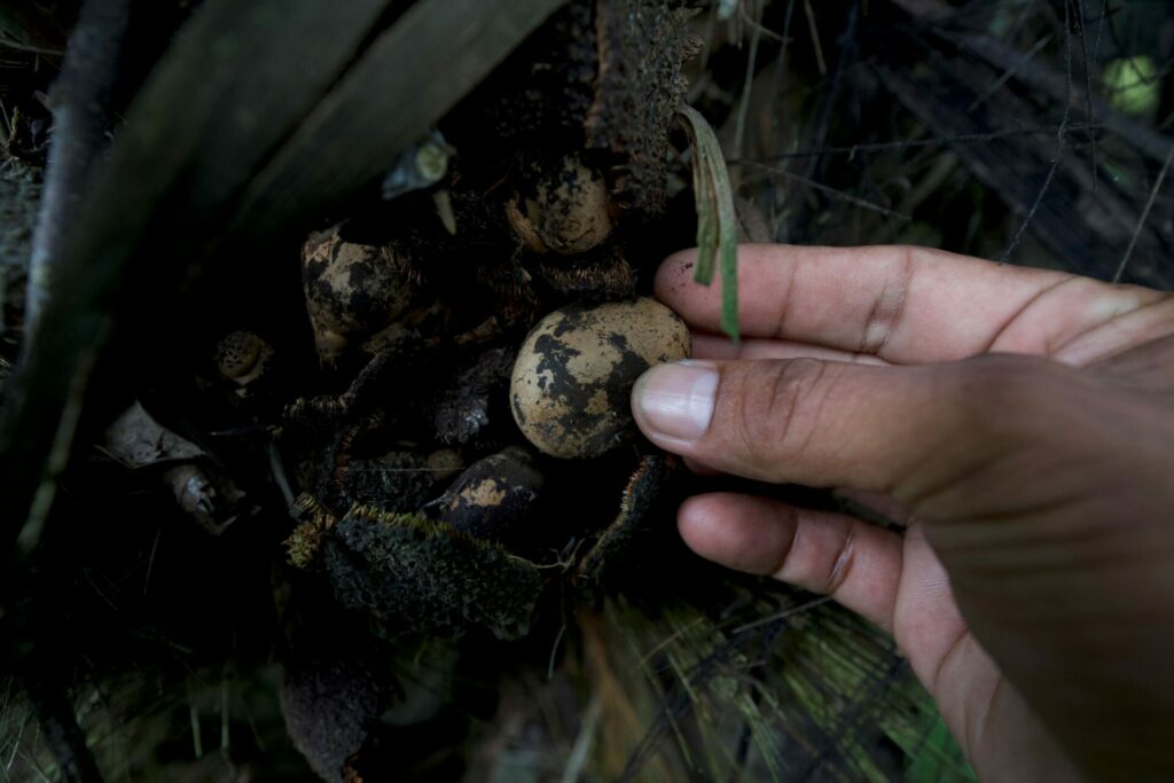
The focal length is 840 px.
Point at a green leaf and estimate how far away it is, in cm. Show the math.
Location: (713, 216)
Edge pixels: (696, 110), (734, 341)
Size in pixels = sqrt((734 - 696)^2 + (341 - 110)^2) = 234 px
Physical size ≈ 4.5 cm
Distance = focal length * physical size / size in pixels = 840 * 4.5 / 234 = 16.2 cm
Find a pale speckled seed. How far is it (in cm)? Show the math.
Location: (589, 374)
Edge pixels: (524, 432), (663, 305)
Size in pixels = sqrt((663 - 524)^2 + (432 - 305)^2) = 188 px
Physical size ≈ 4.1 cm
Distance = focal length * physical size / size in pixels = 840 * 4.1 / 188 = 18.3 cm
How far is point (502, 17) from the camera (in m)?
0.14
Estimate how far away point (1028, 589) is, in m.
0.14
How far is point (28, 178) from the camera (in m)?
0.17
